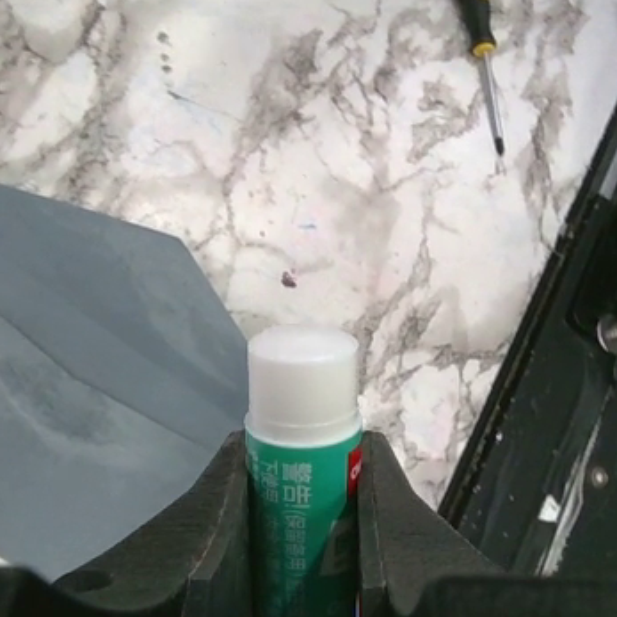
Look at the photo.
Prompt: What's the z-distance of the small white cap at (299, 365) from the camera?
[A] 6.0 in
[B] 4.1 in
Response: B

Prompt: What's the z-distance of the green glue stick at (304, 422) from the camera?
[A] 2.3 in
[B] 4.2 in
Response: B

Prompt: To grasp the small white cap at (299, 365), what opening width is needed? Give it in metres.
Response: 0.017 m.

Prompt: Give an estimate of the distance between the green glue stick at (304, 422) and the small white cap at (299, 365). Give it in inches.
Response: 0.4 in.

